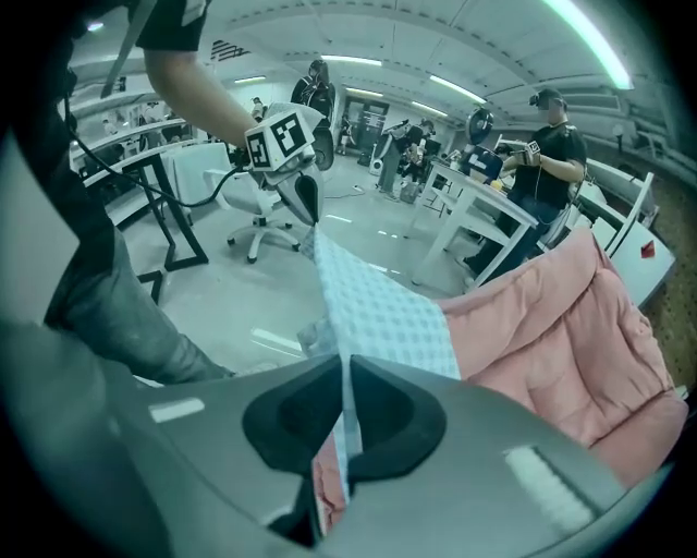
Q: closer one? the spot at pixel (383, 233) / the spot at pixel (247, 232)
Use a full sentence.
A: Of the spot at pixel (383, 233) and the spot at pixel (247, 232), nearest the camera position is the spot at pixel (247, 232).
Q: Which is closer to the camera if you compare the spot at pixel (398, 202) and the spot at pixel (206, 278)? Use a full sentence.
A: The nearer to the camera, of the spot at pixel (398, 202) and the spot at pixel (206, 278), is the spot at pixel (206, 278).
Q: What is the distance between the camera and the spot at pixel (351, 191)? Use a full sentence.
A: Looking through the camera, the spot at pixel (351, 191) is about 2.39 meters away.
Q: Quick one: depth of the spot at pixel (371, 250)? Use a full sentence.
A: The camera's distance to the spot at pixel (371, 250) comes out to 1.41 meters.
Q: Compute the norm of the vector from the spot at pixel (371, 250) to the spot at pixel (247, 232). Use a full sentence.
A: The spot at pixel (247, 232) lies at a distance from the spot at pixel (371, 250) of about 1.00 meters.
Q: Not the pixel distance, the real one: how far is the spot at pixel (384, 233) from the spot at pixel (206, 278)? Use a full sentence.
A: A string stretched from the spot at pixel (384, 233) to the spot at pixel (206, 278) would measure 1.58 meters.
